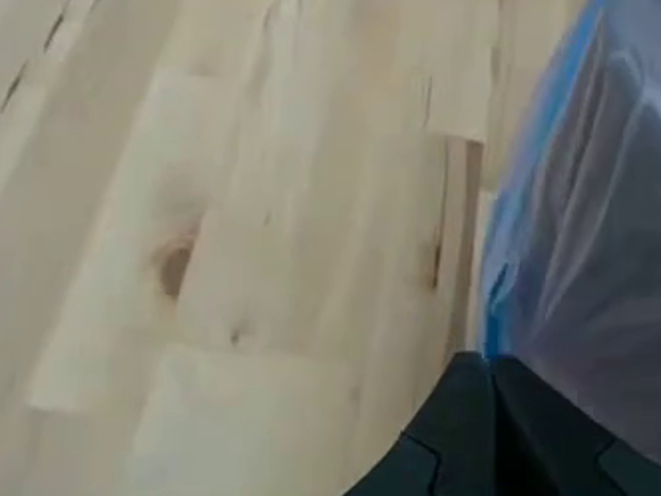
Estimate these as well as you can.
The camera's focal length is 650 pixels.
As seen in the photo, which lies farther from the camera: point 311,433 or point 227,70?
=> point 227,70
Along the viewing direction, how far away is point 44,323?
=> 29.3 cm
What distance separates point 500,10 from the camera?
=> 39.9 cm
Can you estimate how far point 94,277 is from point 500,10?
=> 28.2 cm
distance from point 365,124 to point 227,70?
=> 7.8 cm
From where this photo was taken, how far away is point 100,259?
=> 30.7 cm
Tell me the distance between the camera and point 94,277.
=> 30.4 cm
Say how far point 44,323 is from point 100,259.
=> 3.5 cm
